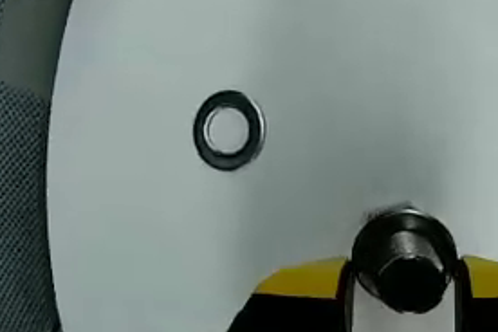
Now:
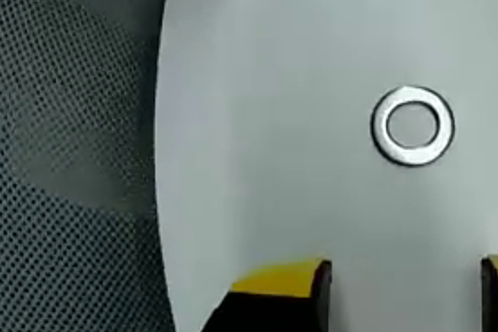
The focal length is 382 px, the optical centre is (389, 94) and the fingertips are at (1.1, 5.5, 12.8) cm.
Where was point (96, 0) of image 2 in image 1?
out of view
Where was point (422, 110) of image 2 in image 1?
[239, 114]
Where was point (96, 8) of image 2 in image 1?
out of view
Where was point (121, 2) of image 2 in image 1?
out of view
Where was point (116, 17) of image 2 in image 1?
out of view
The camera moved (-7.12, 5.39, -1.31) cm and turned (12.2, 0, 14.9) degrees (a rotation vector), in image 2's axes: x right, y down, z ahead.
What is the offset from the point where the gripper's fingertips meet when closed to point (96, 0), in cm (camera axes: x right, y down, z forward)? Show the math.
Same point in image 1: out of view, so can't triangulate
Estimated depth ≈ 17.4 cm
Right of the camera ≈ -17.6 cm
Down from the camera ≈ -5.6 cm
From the fingertips = (right, down, depth) − fingertips = (-17.6, -5.6, 17.4) − (1.1, 5.5, 12.8) = (-18.7, -11.1, 4.6) cm
Is that point where the fingertips would close? no
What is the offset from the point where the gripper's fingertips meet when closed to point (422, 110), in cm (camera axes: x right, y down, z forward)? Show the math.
Same point in image 1: (239, 114)
Lens distortion: small
With the camera's turn undone = (239, 114) rotated by (-12.2, 0, -14.9) degrees = (254, 237)
Disparity in x = 254 − 422 = -168 px
Pixels from centre = 254 − 389 = -135 px
Depth = (focal length × move right − pixels from centre × move ahead) ÷ disparity = (382 × (-7.12) − (-135) × (-1.31)) ÷ (-168) = (-2719.84 − 176.85) ÷ (-168) = -2896.69 ÷ (-168) = 17.2 cm
Right of the camera = (x − centre x) × depth ÷ focal length = (422 − 389) × 17.2 ÷ 382 = 1.5 cm
Down from the camera = (y − centre y) × depth ÷ focal length = (110 − 94) × 17.2 ÷ 382 = 0.7 cm
From the fingertips = (right, down, depth) − fingertips = (1.5, 0.7, 17.2) − (1.1, 5.5, 12.8) = (0.4, -4.8, 4.4) cm
Is that point where the fingertips would close? no
